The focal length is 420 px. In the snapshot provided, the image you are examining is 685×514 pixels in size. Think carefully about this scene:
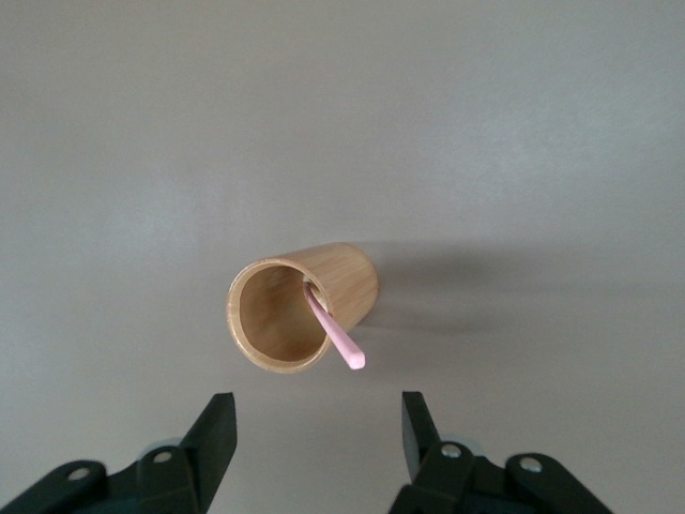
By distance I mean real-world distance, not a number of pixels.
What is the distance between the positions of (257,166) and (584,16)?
12.02 inches

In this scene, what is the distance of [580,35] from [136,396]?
59.2 centimetres

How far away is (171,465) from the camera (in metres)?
0.11

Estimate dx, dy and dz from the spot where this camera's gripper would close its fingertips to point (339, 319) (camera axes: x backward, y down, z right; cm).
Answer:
(-12.9, -1.7, 0.7)

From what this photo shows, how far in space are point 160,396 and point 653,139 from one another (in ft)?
1.83

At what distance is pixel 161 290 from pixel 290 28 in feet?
1.03

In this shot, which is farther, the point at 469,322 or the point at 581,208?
the point at 469,322

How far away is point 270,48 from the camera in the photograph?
0.40 m

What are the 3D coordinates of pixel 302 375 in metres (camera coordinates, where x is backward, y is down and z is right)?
(-0.432, 0.122, -0.045)

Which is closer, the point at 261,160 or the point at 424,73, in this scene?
the point at 424,73

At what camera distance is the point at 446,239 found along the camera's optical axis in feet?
1.21

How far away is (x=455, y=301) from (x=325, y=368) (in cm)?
14.9

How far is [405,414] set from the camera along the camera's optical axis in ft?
0.47

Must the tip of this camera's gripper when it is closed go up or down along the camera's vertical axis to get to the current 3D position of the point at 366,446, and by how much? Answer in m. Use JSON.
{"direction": "down", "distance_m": 0.130}

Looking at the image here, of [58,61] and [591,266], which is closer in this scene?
[591,266]

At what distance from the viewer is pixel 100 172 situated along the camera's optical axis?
0.48 meters

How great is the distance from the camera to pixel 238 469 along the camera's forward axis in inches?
18.70

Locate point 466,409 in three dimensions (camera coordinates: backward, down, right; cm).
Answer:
(-38.1, 13.9, 11.2)

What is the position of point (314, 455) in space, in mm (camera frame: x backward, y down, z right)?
(-440, 210, -33)

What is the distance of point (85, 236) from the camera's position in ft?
1.66

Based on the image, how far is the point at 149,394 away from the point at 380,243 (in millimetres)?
348

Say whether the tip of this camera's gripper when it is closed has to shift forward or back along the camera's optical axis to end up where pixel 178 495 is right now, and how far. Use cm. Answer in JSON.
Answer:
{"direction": "back", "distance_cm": 7.4}

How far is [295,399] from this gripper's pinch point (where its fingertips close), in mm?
292

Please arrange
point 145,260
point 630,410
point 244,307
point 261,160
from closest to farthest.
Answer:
1. point 244,307
2. point 630,410
3. point 261,160
4. point 145,260

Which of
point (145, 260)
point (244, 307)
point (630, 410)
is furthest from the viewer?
point (145, 260)

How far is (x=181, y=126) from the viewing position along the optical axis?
0.44 meters

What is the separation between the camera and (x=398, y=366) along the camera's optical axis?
39.7cm
